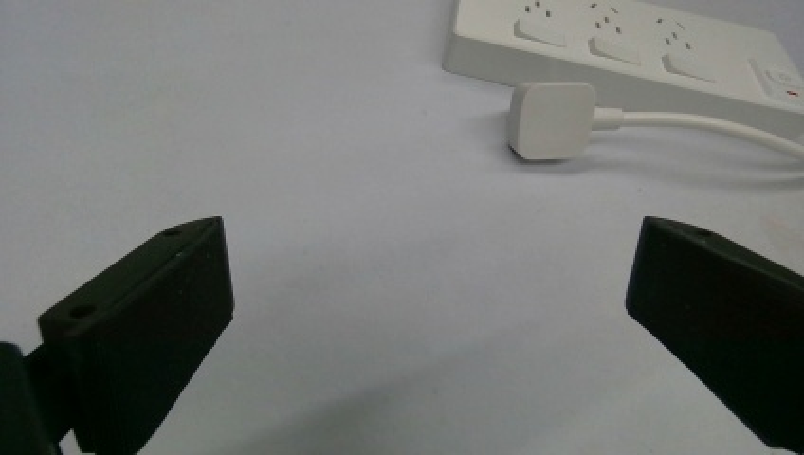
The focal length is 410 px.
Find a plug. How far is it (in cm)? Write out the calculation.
Pixel: (550, 114)
Edges: (509, 122), (592, 122)
Size in pixels = 592 - 509 = 83 px
Actual size ~ 3.9 cm
Distance = focal length * actual size / size in pixels = 410 * 3.9 / 83 = 19.3 cm
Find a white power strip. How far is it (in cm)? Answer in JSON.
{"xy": [666, 59], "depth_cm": 23.4}
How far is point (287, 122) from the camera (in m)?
0.20
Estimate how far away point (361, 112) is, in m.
0.21
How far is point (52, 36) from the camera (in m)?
0.21
